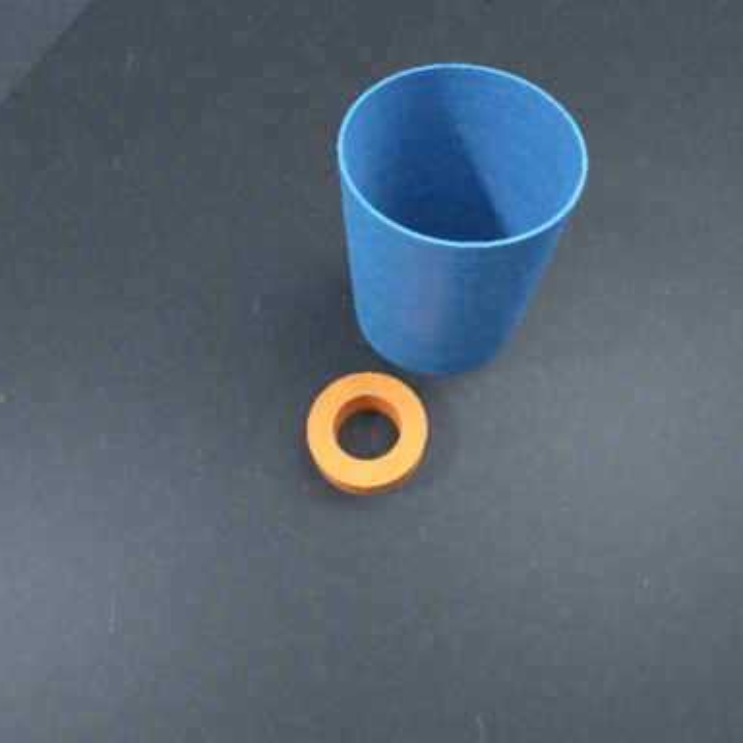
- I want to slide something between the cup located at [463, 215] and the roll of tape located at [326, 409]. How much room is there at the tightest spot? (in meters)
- Approx. 0.015 m.
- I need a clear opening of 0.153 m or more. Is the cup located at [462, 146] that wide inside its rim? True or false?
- False.
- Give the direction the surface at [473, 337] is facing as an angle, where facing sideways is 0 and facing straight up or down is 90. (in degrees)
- Approx. 1 deg.
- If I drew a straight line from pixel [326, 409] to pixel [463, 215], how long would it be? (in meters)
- Approx. 0.133 m.
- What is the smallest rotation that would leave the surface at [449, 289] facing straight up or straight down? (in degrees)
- Approx. 90 deg.
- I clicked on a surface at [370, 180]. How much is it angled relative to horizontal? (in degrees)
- Approx. 90 deg.
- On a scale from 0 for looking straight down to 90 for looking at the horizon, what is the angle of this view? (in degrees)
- Approx. 25 deg.
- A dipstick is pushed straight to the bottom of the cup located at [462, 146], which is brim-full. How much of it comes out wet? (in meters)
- Approx. 0.104 m.
